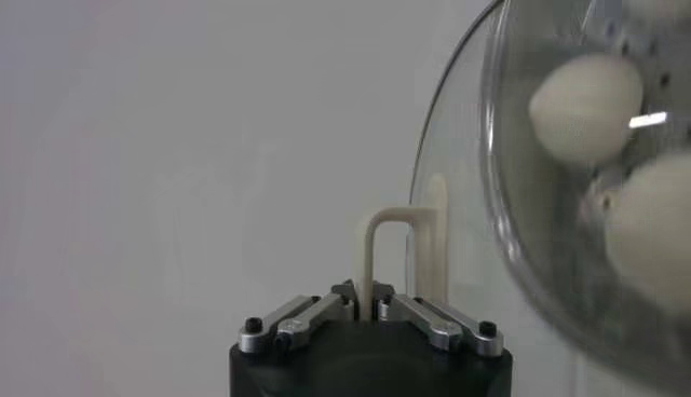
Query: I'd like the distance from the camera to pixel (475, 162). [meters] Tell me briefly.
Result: The camera depth at pixel (475, 162) is 0.480 m.
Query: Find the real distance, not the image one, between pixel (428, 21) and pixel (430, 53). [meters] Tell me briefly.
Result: Pixel (428, 21) and pixel (430, 53) are 0.044 m apart.
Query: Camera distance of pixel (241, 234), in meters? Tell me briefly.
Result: The distance from the camera to pixel (241, 234) is 0.484 m.
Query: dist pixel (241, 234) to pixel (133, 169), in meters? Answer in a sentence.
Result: Measured point to point, pixel (241, 234) and pixel (133, 169) are 0.191 m apart.
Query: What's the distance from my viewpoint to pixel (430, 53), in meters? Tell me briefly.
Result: The image puts pixel (430, 53) at a depth of 0.480 m.
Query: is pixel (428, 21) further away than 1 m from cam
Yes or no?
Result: No
